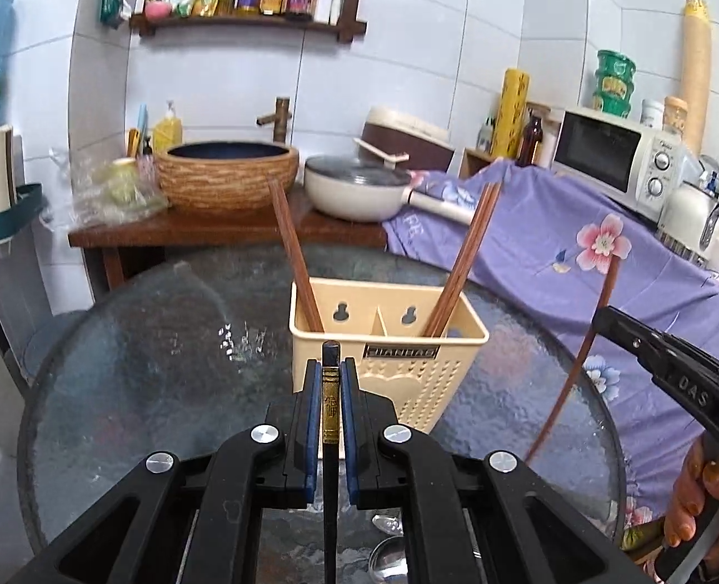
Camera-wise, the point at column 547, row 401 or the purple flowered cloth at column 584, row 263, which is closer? the point at column 547, row 401
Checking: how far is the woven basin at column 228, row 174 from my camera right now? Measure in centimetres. 68.2 centimetres
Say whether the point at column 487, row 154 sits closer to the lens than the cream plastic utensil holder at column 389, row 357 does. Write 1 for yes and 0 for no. 0
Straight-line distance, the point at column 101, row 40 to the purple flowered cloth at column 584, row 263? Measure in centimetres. 142.3 centimetres
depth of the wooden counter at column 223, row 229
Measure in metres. 0.711 metres
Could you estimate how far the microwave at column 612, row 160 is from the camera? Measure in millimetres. 742 millimetres
